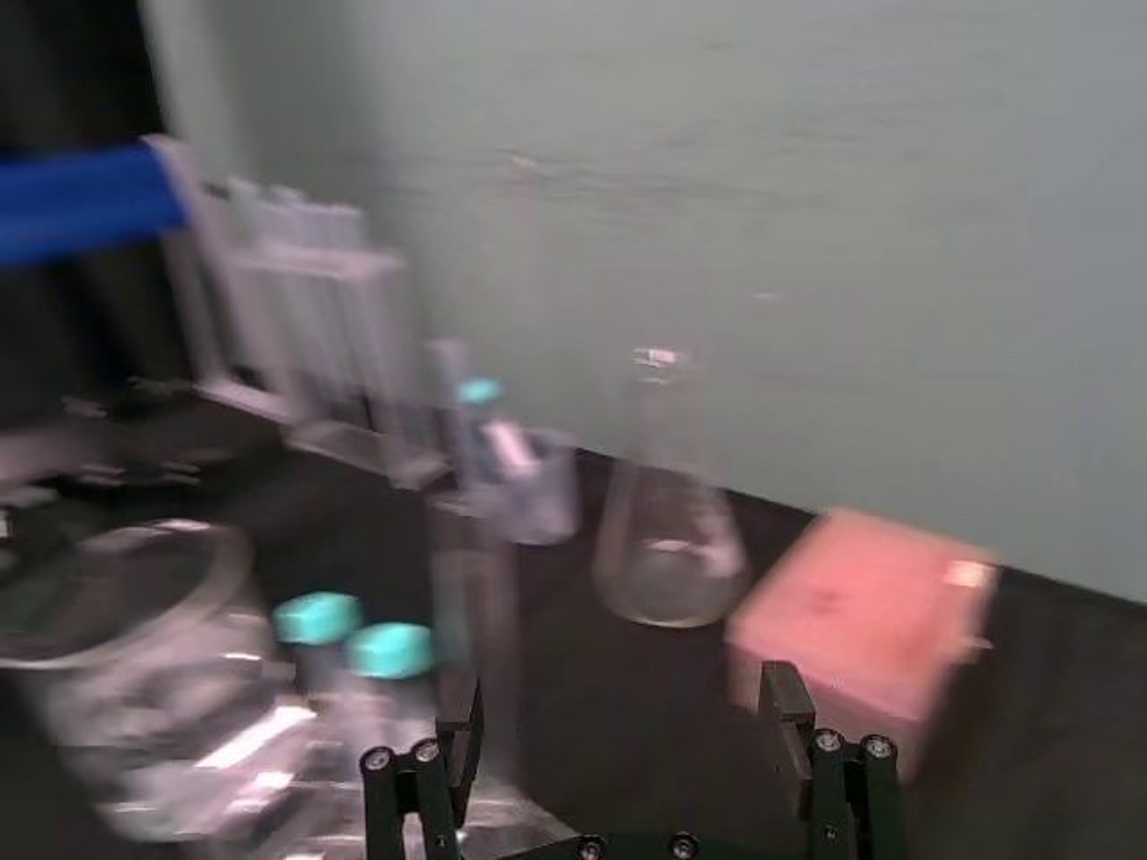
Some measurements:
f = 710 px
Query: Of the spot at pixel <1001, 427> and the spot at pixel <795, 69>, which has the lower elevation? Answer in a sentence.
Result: Of the spot at pixel <1001, 427> and the spot at pixel <795, 69>, the spot at pixel <1001, 427> is lower.
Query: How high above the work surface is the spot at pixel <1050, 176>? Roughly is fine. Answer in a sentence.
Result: The spot at pixel <1050, 176> is 21 cm above the work surface.
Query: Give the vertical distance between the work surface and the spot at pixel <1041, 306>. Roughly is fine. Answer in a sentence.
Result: Relative to the work surface, the height of the spot at pixel <1041, 306> is 12 cm.
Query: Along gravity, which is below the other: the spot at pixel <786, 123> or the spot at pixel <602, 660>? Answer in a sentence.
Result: The one that's lower is the spot at pixel <602, 660>.
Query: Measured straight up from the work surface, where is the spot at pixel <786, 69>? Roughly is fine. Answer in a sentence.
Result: The spot at pixel <786, 69> is 28 cm above the work surface.
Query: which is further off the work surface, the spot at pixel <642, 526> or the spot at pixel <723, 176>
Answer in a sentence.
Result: Of the spot at pixel <642, 526> and the spot at pixel <723, 176>, the spot at pixel <723, 176> is higher.
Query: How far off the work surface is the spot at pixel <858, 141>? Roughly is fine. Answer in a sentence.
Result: Measured up from the work surface, the spot at pixel <858, 141> is at 23 cm.
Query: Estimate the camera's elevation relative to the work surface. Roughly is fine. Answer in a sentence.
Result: The lens's height over the work surface is 28 cm.
